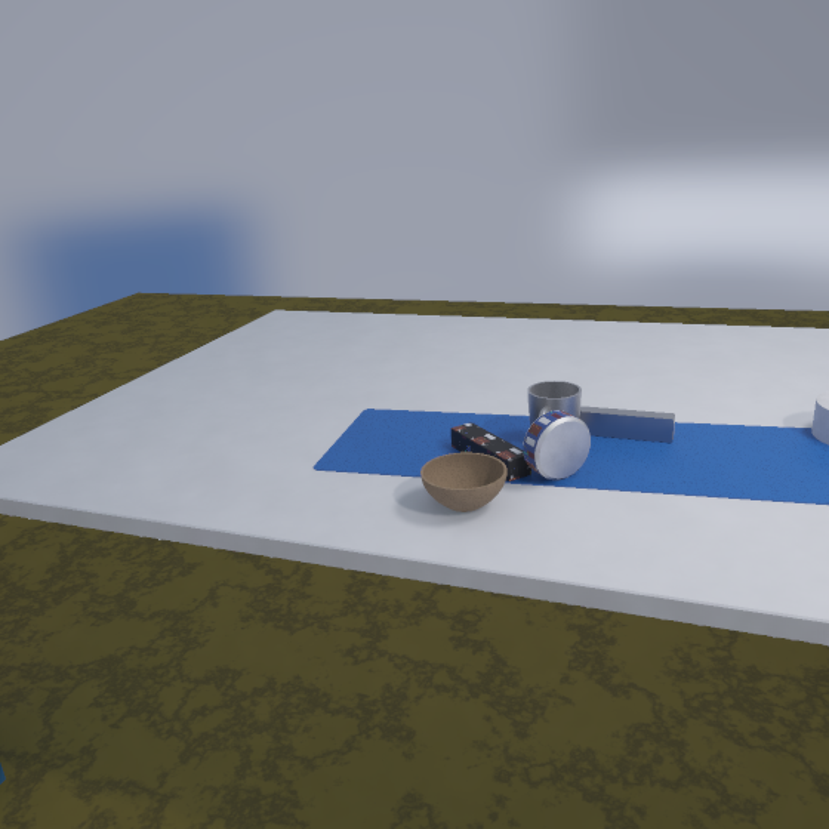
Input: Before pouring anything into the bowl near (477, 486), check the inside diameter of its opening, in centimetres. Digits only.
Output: 10
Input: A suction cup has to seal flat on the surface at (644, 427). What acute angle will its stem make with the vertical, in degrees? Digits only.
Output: 90
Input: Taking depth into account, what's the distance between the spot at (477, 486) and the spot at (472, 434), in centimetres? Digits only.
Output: 11
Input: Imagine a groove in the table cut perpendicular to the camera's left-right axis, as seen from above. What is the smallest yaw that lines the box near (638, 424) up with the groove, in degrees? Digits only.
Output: 67
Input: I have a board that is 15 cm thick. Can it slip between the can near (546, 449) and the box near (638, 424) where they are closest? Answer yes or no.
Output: no
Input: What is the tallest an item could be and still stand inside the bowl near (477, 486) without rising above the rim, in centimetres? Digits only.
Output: 4
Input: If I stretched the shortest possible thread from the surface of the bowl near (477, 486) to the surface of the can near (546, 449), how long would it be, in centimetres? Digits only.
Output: 4
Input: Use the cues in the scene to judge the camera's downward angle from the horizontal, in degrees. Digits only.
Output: 21
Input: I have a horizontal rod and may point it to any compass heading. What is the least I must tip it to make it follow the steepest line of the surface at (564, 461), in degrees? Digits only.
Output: 90
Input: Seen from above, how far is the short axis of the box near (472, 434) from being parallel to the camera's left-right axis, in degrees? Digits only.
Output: 28
